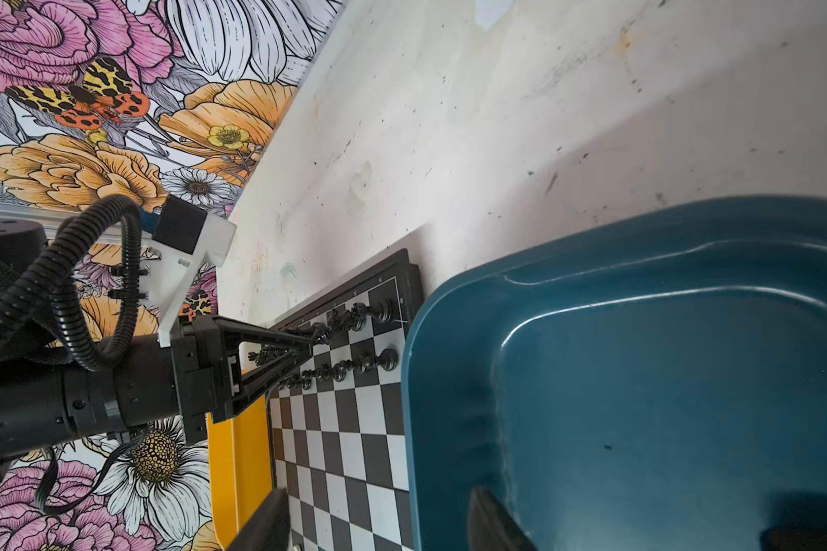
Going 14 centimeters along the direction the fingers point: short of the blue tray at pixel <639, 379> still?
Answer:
no
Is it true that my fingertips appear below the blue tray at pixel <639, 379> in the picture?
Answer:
yes
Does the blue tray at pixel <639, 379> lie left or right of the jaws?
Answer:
right
